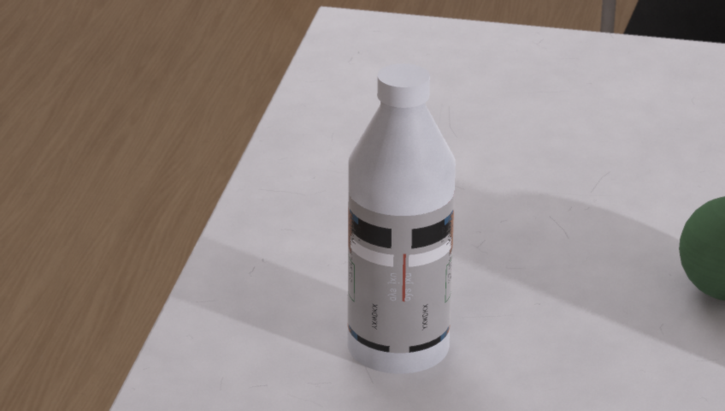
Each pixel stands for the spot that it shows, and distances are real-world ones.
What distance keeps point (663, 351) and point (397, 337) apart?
168mm

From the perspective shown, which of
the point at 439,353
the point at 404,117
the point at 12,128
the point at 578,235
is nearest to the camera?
the point at 404,117

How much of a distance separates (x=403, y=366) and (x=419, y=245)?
8.5 centimetres

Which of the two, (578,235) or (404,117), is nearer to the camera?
(404,117)

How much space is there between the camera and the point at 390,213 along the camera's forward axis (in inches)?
46.58

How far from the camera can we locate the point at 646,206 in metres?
1.413

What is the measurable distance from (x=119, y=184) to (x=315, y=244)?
1.673m

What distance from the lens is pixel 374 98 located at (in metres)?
1.550

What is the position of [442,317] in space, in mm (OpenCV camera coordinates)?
(48, 67, 1234)

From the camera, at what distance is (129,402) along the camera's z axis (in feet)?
3.975

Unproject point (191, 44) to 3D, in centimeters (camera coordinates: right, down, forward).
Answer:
(-28.3, -26.8, 341.3)

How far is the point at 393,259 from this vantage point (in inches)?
47.16

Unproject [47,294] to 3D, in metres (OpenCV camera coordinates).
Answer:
(-0.422, 0.120, 2.749)

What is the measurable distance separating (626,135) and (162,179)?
1596 millimetres

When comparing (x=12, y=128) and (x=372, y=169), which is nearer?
(x=372, y=169)

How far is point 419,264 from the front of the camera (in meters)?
1.202

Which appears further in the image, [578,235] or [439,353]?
[578,235]

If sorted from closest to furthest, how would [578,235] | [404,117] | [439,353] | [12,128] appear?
[404,117] < [439,353] < [578,235] < [12,128]

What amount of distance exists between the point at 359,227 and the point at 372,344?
7.8cm

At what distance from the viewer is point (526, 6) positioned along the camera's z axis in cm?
355.1

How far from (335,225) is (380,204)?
0.208 metres

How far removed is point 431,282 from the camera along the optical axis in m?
1.213

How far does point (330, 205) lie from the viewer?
141.2 centimetres
